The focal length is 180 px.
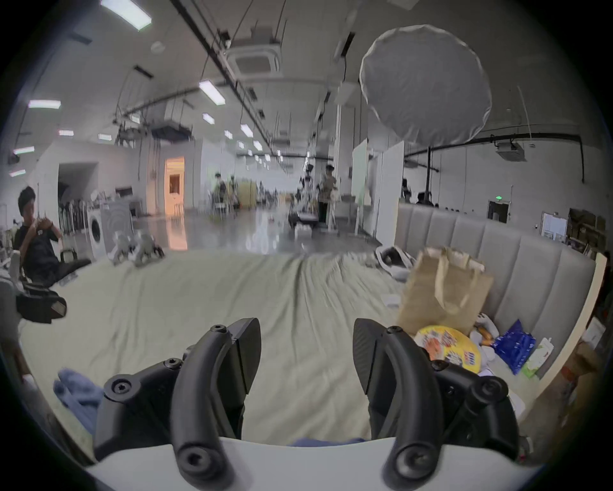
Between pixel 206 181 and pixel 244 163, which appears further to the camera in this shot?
pixel 244 163

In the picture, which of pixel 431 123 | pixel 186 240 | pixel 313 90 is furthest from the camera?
pixel 313 90

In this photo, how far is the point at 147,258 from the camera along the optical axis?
80.8 cm

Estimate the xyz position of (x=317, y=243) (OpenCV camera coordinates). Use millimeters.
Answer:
(201, -48, 3300)

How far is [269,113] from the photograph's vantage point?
236.48 inches

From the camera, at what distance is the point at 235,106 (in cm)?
509.7

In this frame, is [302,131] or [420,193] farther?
[302,131]

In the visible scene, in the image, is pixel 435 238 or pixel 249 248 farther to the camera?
pixel 249 248

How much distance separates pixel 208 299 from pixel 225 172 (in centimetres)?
755.0

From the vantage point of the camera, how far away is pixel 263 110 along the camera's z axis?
5.87 meters

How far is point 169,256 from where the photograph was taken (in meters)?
0.88

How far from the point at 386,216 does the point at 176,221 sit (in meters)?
5.83

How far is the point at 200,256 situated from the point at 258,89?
23.214 ft

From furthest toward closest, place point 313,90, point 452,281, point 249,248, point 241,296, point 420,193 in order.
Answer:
1. point 313,90
2. point 420,193
3. point 249,248
4. point 241,296
5. point 452,281

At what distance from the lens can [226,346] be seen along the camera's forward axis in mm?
58

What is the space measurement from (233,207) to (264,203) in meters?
1.23

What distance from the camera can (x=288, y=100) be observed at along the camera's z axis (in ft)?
17.93

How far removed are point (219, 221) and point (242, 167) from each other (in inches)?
122.95

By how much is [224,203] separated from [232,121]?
3.59 m

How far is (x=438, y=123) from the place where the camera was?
0.76 meters

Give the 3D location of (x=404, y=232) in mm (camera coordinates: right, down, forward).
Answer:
(580, -80, 973)

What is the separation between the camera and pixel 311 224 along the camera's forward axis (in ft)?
13.59

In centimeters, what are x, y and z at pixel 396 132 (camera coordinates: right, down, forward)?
(60.7, -76.8, 97.4)
